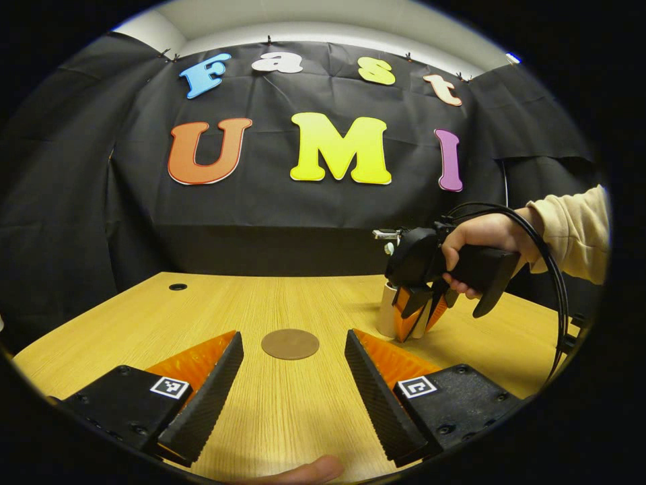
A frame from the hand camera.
Give me the depth of pixel (280,97). A rough figure will do. Tell me briefly. Answer: 610 mm or so.
When you look at this picture and think about how far things are from the camera, which would you say is nearer, pixel (259,158) or pixel (169,329)? Tell me briefly. Answer: Pixel (169,329) is closer to the camera.
At what distance from the camera does the cup located at (386,313) appear? A rough figure will do. Tell me briefly. Answer: Close to 321 mm.
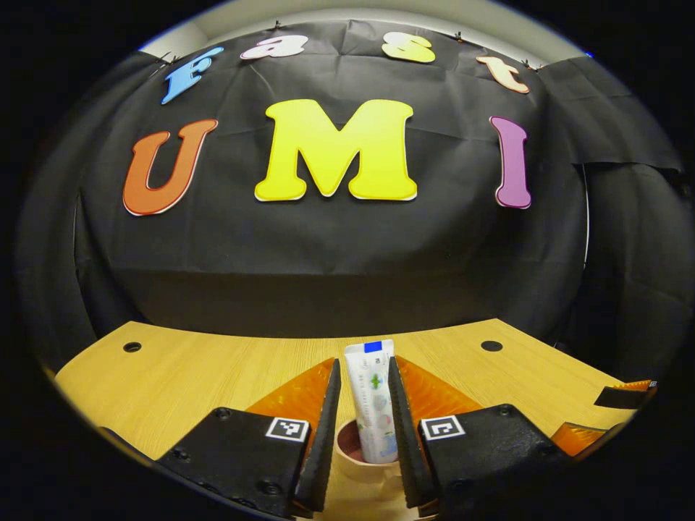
Give me the depth of pixel (206,122). A rough figure will do. Tell me briefly. Answer: 397 mm or so.
When you look at this picture and think about how far things are from the camera, which would you say is nearer, the toothpaste located at (373,402) or pixel (295,175)? Tell me briefly. Answer: The toothpaste located at (373,402) is closer to the camera.
At what distance from the camera does pixel (422,349) appear? A rough figure will do. Tell me briefly. Answer: Close to 410 mm.
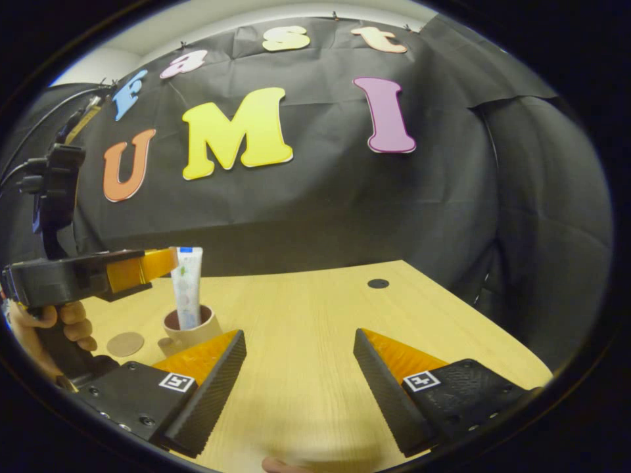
Give me the depth of the cup located at (194,334). A rough figure will do. Tell me briefly. Answer: 194 mm or so.
When you look at this picture and think about how far things are from the camera, which would you say is nearer, the tube located at (186,286) or the bare desktop located at (309,308)? Tell me briefly. Answer: The tube is closer to the camera.
At what distance from the camera does pixel (263,365) appear? A rough figure will do. Tell me briefly. Answer: Close to 250 mm.
